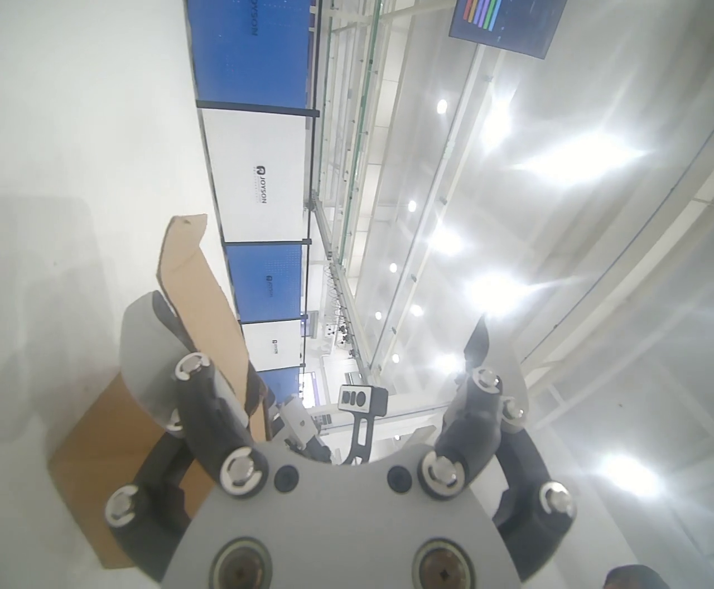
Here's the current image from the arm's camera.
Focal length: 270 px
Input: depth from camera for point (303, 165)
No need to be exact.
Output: Estimated at 2.8 m.
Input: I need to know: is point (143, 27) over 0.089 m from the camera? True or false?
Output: true
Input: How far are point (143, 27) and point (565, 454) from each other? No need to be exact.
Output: Estimated: 7.0 m.
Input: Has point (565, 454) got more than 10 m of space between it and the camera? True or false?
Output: false
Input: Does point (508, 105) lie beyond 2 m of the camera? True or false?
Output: true
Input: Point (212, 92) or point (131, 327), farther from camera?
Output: Point (212, 92) is the more distant one.
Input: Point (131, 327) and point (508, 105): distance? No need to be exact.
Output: That's roughly 4.9 m.
